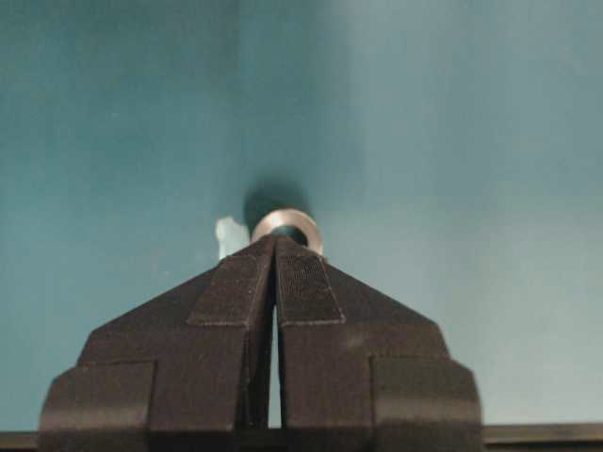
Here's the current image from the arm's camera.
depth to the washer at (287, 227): 0.217 metres.
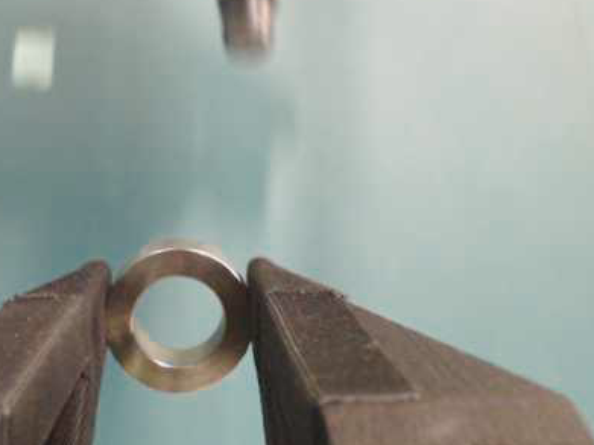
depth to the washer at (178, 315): 0.281 metres.
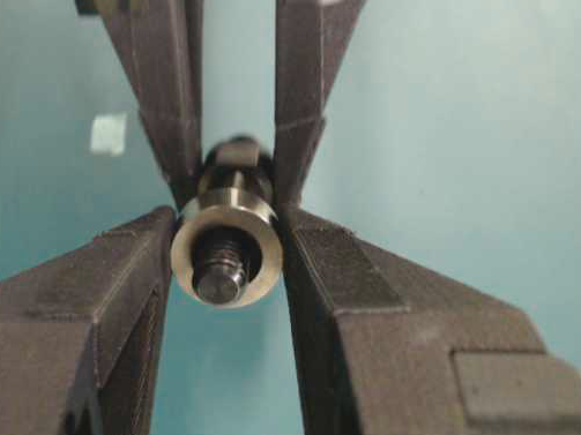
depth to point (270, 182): 0.160 metres.
